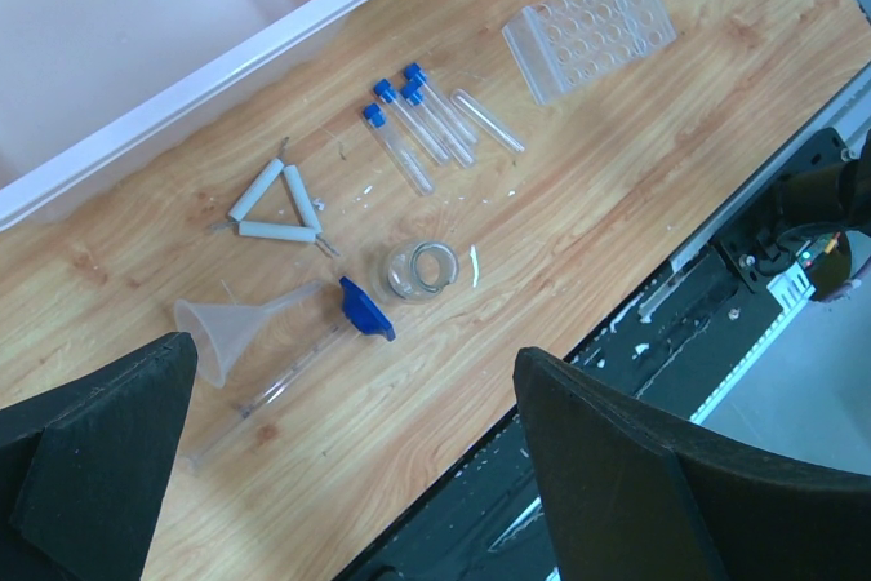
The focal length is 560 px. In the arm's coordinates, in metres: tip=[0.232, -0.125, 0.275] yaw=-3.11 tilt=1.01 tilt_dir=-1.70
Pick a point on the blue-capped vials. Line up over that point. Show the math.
Blue-capped vials: pixel (423, 114)
Going straight down, the gripper lands at: (266, 346)
Offset right in the picture ~ 0.119 m
Offset up in the picture ~ 0.189 m
Picture right, in the arm's axes = (cos(yaw), sin(yaw)) = (cos(-3.11), sin(-3.11)) = (-1.000, -0.032)
Picture up, in the arm's axes = (-sin(yaw), cos(yaw)) = (0.032, -1.000)
Move = offset right * picture right + offset up * picture up = 0.119 * (-1.000, -0.032) + 0.189 * (0.032, -1.000) = (-0.113, -0.193) m
Goal = tip + move = (0.232, -0.125) + (-0.113, -0.193) = (0.119, -0.318) m
Length of the move = sqrt((-0.113)**2 + (-0.193)**2) = 0.224 m
Lined up to begin with (within 0.02 m)? 0.224 >= 0.02, so no
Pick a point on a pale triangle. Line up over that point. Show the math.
Pale triangle: pixel (275, 205)
Going straight down, the gripper lands at: (266, 346)
Offset right in the picture ~ 0.002 m
Offset up in the picture ~ 0.104 m
Picture right, in the arm's axes = (cos(yaw), sin(yaw)) = (cos(-3.11), sin(-3.11)) = (-1.000, -0.032)
Picture up, in the arm's axes = (-sin(yaw), cos(yaw)) = (0.032, -1.000)
Move = offset right * picture right + offset up * picture up = 0.002 * (-1.000, -0.032) + 0.104 * (0.032, -1.000) = (0.001, -0.104) m
Goal = tip + move = (0.232, -0.125) + (0.001, -0.104) = (0.233, -0.229) m
Length of the move = sqrt(0.001**2 + (-0.104)**2) = 0.104 m
Lined up to begin with (within 0.02 m)? 0.104 >= 0.02, so no
